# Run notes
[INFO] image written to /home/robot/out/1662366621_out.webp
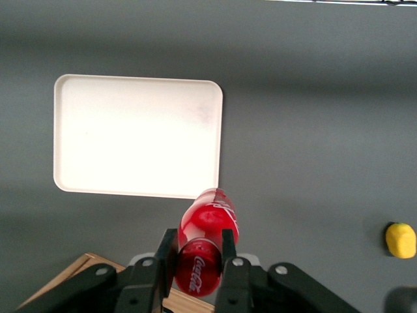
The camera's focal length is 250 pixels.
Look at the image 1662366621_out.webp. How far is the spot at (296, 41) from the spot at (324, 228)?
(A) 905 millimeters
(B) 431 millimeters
(B) 431 millimeters
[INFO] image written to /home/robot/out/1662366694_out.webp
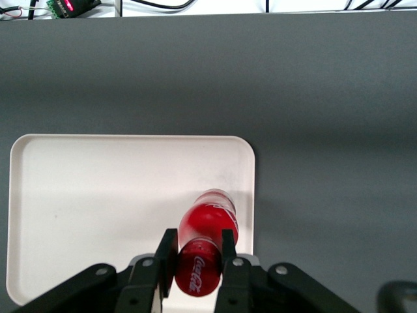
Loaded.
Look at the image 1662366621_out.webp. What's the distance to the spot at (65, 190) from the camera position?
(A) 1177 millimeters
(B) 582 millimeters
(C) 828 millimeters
(B) 582 millimeters
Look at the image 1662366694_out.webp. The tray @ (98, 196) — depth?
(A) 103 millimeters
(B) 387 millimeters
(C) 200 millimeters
(B) 387 millimeters
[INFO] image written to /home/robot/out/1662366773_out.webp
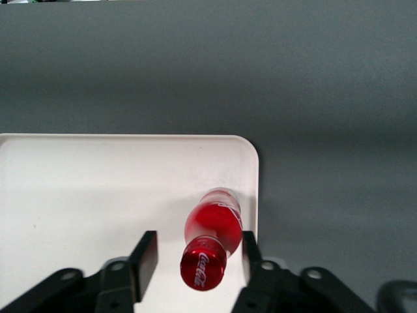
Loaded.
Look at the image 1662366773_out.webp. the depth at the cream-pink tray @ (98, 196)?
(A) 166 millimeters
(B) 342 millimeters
(B) 342 millimeters
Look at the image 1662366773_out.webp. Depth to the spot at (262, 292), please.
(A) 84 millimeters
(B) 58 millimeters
(A) 84 millimeters
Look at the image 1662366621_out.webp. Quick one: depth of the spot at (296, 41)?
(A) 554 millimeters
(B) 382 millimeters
(A) 554 millimeters
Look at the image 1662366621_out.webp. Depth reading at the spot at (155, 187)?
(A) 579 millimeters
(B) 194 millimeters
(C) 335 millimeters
(A) 579 millimeters
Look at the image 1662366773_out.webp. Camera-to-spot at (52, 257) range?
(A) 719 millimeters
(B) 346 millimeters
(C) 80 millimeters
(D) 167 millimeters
(B) 346 millimeters
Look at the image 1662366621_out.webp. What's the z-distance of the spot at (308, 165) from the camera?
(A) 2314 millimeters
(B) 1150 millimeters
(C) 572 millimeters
(C) 572 millimeters
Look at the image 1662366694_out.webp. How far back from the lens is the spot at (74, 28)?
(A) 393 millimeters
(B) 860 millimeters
(A) 393 millimeters
